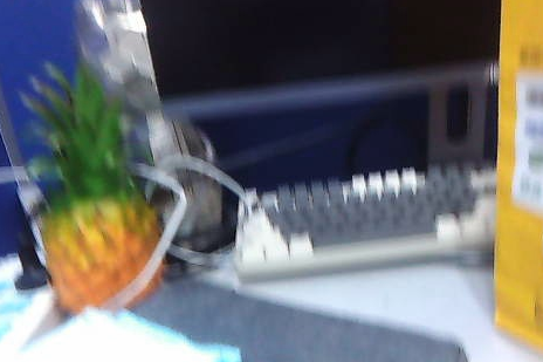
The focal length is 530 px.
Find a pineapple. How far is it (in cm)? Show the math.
Location: (101, 225)
Opposite edges: (73, 84), (112, 296)
Apparent size = √((112 - 73)² + (296 - 84)²) = 216 px
Actual size ≈ 17.8 cm
Distance from the camera = focal length × actual size / apparent size = 530 × 17.8 / 216 = 43.7 cm
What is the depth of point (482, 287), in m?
0.47
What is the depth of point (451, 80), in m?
0.49
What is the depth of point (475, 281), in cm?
48.4
